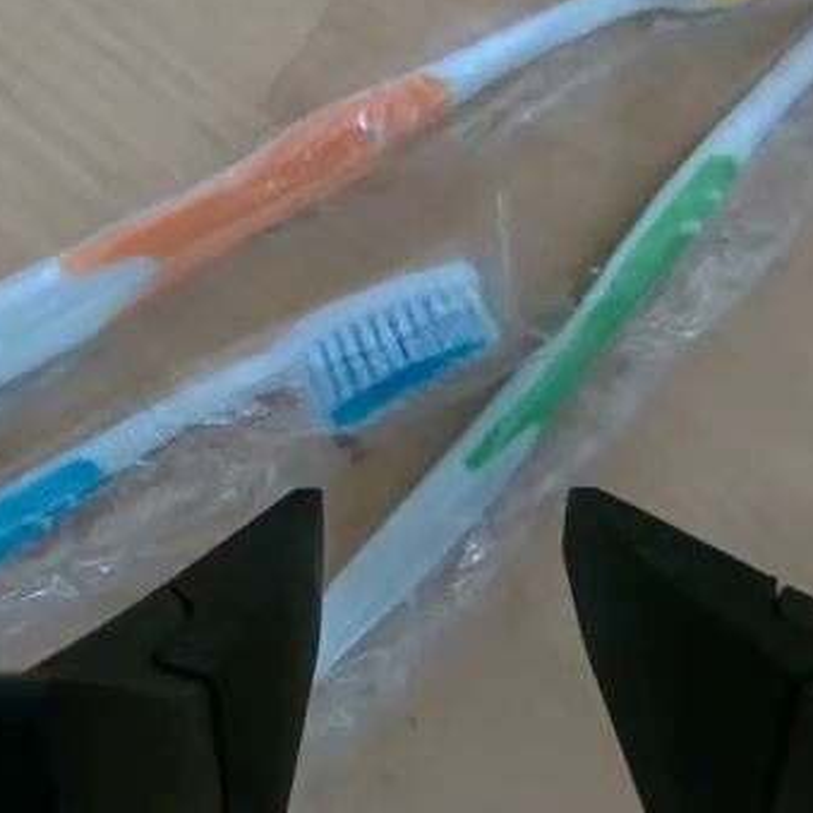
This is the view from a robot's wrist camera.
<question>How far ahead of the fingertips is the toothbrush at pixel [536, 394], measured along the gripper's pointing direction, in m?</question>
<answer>0.027 m.</answer>
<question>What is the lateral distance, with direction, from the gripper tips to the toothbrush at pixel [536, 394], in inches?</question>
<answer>Right: 0.7 in.</answer>
